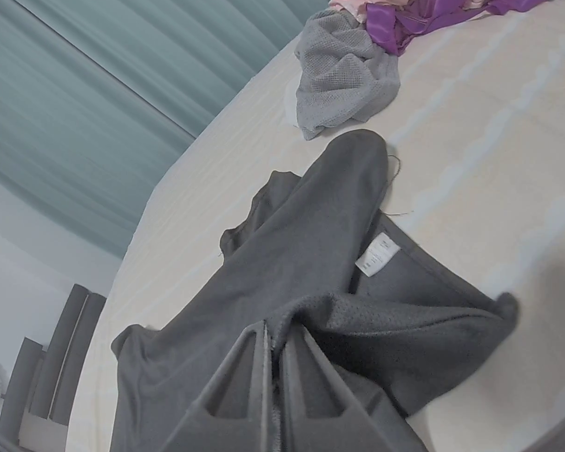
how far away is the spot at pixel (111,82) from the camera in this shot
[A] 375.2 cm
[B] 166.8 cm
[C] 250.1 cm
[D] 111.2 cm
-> D
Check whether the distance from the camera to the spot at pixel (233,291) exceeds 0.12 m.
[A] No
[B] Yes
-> B
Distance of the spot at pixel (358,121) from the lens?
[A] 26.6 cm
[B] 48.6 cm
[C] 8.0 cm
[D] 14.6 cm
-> A
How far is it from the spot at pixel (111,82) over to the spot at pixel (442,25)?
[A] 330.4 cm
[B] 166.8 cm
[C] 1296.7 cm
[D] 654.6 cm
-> B
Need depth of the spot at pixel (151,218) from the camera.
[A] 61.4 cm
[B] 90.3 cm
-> B
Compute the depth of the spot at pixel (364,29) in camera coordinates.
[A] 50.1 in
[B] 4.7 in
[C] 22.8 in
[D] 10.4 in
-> D
